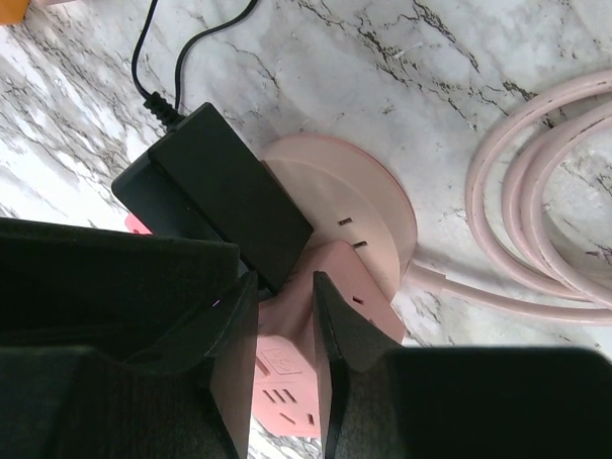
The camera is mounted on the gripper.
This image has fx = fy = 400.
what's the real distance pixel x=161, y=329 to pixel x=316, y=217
88 mm
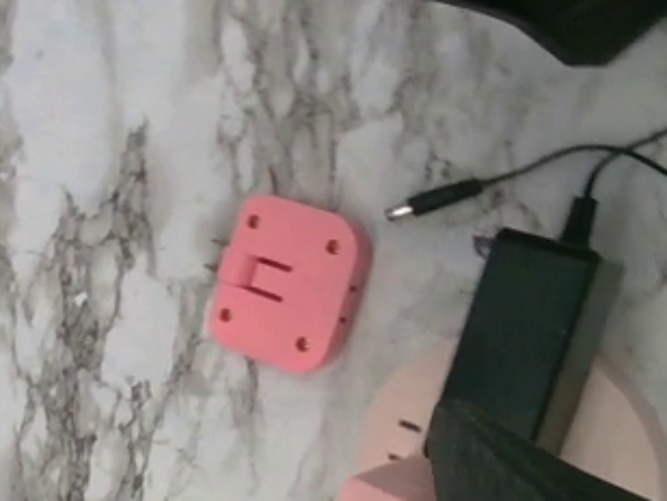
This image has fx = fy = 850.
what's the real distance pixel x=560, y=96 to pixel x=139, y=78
193 mm
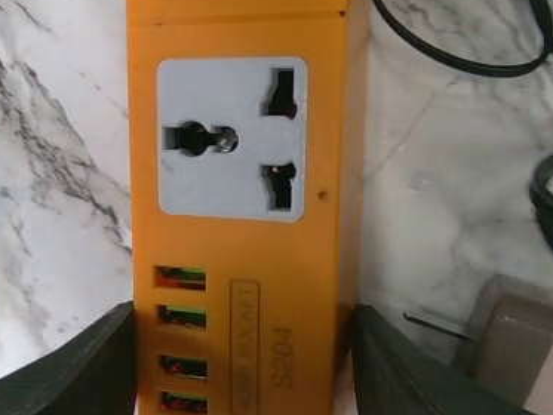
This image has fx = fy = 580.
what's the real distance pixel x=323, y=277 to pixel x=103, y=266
84 mm
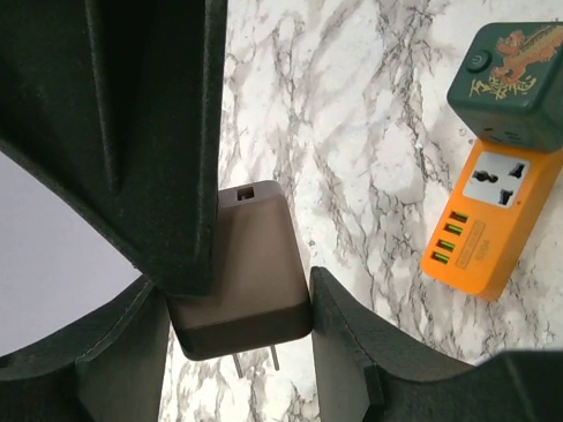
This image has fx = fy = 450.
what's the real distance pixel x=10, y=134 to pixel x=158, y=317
58 mm
